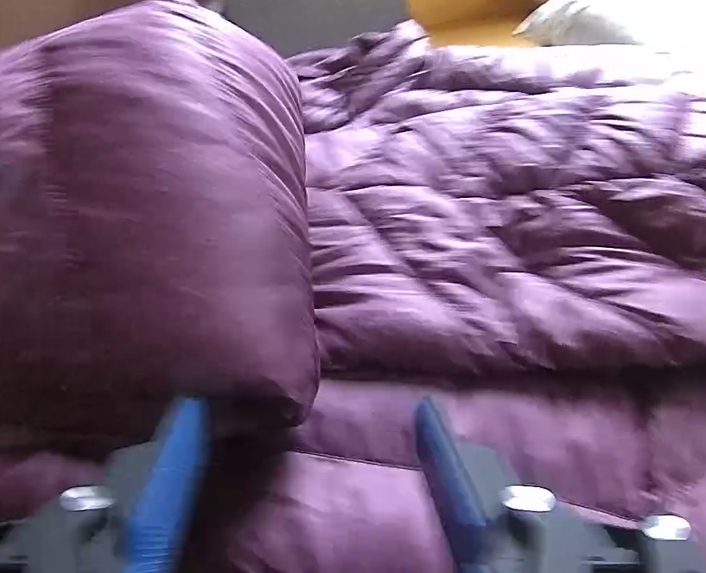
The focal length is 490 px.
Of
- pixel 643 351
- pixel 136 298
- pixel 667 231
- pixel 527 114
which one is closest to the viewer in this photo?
pixel 136 298

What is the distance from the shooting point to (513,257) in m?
0.182

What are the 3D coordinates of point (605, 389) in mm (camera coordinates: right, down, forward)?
(82, 32, 141)

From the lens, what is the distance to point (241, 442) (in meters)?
0.153

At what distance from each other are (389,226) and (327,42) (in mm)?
859

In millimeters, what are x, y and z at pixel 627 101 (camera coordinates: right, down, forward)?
(138, -91, 205)

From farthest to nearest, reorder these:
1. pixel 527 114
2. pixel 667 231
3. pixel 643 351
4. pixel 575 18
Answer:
pixel 575 18, pixel 527 114, pixel 667 231, pixel 643 351

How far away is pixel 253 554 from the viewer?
0.123m

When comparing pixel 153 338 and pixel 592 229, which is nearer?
pixel 153 338

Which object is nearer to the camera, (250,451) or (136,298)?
(136,298)

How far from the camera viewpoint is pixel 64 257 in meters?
0.110

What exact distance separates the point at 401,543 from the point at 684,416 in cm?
9.6

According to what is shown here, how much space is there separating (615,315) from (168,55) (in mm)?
163

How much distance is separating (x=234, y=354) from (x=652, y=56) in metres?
0.382

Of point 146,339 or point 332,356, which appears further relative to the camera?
point 332,356

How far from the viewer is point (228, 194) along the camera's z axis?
0.126 m

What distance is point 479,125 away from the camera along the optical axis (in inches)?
8.98

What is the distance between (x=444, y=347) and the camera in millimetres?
161

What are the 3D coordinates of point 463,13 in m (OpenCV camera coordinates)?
(0.236, -0.551, 0.874)

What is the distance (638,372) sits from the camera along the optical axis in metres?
0.141

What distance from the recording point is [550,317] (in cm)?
15.7

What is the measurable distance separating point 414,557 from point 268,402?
0.058 metres

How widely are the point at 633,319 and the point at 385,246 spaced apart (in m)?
0.098
